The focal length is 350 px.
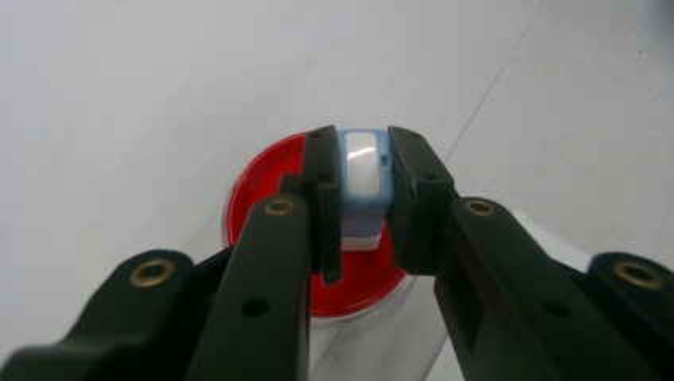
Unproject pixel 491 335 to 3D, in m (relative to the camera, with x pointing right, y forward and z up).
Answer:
(0.027, 0.060, -0.026)

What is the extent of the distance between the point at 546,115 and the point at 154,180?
0.622 ft

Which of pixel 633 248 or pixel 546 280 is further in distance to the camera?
pixel 633 248

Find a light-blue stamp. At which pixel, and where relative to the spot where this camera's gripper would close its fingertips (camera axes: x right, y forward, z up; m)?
[364,180], offset (0.003, -0.008, -0.002)

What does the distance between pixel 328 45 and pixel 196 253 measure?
0.415ft

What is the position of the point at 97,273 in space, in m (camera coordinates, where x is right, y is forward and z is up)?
(-0.097, 0.139, -0.034)

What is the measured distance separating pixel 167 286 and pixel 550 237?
14.8 centimetres

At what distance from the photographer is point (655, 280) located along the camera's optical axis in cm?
6.1

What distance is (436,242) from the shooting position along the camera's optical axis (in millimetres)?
88

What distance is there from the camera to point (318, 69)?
18.1 cm

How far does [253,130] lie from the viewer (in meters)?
0.166

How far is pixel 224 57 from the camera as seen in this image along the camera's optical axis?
0.184 m

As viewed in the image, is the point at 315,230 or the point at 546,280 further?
the point at 315,230

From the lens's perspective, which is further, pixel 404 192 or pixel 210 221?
pixel 210 221

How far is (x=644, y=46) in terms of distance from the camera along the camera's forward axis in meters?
0.188

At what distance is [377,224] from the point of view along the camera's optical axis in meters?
0.108

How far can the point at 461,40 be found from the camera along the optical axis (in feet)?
0.622

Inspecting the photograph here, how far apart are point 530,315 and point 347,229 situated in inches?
2.48
